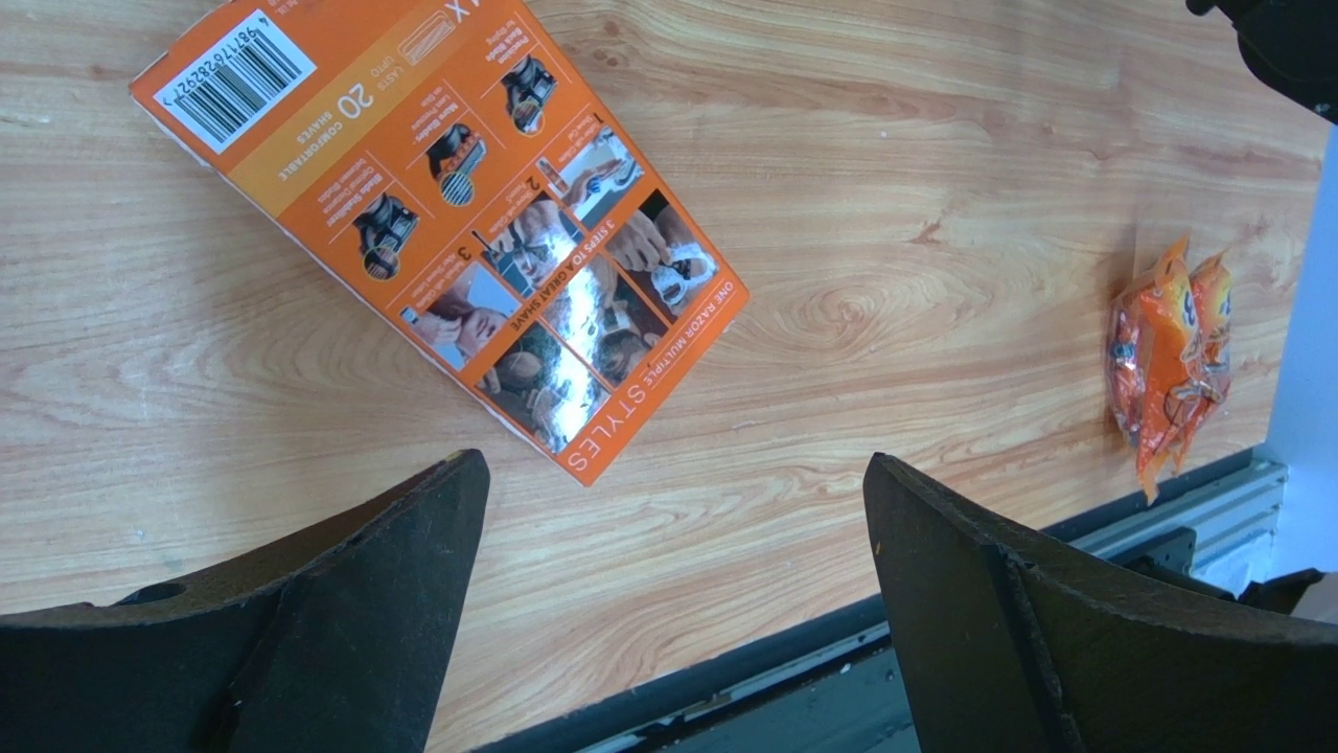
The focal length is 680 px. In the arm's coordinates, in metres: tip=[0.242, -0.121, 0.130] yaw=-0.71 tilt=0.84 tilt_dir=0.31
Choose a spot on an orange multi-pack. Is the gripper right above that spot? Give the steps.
Orange multi-pack: at (401, 121)
Going straight down, the gripper lands at: (533, 392)
Offset right in the image ≈ -0.038 m
Offset up in the image ≈ 0.084 m
Image right, in the arm's axes = (cos(yaw), sin(yaw)) = (cos(-0.71), sin(-0.71)) = (0.758, -0.652)
Image up, in the arm's axes = (-sin(yaw), cos(yaw)) = (0.652, 0.758)
Move = offset right × image right + offset up × image up = -0.038 × (0.758, -0.652) + 0.084 × (0.652, 0.758) = (0.026, 0.088) m
Goal = tip + move = (0.242, -0.121) + (0.026, 0.088) = (0.268, -0.033) m
Distance to move = √(0.026² + 0.088²) = 0.092 m
Lined up (within 0.02 m)? 0.092 ≥ 0.02, so no
